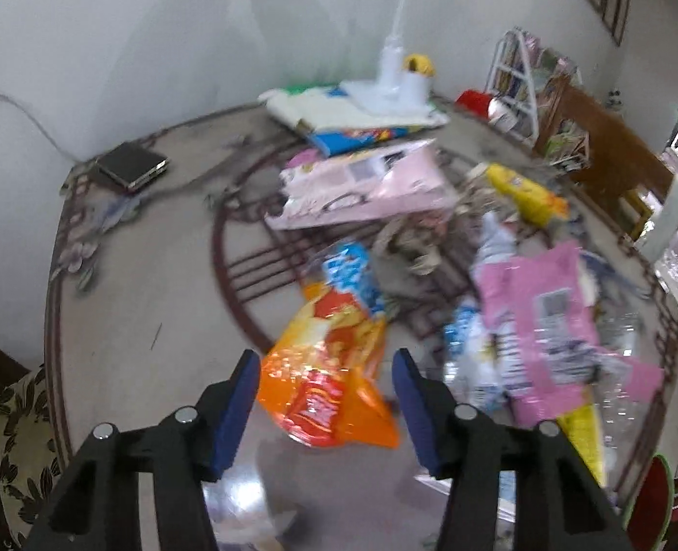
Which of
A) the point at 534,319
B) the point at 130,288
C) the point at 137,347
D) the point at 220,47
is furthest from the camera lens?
the point at 220,47

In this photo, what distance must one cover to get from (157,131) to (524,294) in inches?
24.70

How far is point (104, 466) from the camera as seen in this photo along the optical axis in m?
0.045

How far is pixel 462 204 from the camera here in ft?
0.953

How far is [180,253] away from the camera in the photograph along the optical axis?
10.94 inches

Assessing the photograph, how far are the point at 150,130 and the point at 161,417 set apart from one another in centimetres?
53.6

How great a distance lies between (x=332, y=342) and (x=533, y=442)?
0.129m

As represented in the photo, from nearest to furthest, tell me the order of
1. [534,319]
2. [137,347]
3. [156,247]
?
[534,319] → [137,347] → [156,247]

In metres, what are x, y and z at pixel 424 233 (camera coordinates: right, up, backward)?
(0.077, 0.038, -0.260)

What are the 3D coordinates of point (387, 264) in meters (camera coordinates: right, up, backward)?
(0.047, 0.011, -0.288)

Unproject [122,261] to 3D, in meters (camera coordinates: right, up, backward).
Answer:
(-0.235, 0.016, -0.265)

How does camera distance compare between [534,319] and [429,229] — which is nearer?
[534,319]

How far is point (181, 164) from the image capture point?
1.248 feet

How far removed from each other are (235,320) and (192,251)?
0.317 ft

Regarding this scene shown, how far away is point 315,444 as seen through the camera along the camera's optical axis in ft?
0.535

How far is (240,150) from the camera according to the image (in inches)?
15.94

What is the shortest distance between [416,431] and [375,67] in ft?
2.590

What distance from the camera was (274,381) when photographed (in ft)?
0.578

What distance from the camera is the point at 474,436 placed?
0.211 ft

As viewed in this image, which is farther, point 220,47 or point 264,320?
point 220,47

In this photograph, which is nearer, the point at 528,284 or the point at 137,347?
the point at 528,284

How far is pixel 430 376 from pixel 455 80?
0.958m

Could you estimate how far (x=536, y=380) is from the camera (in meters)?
0.158
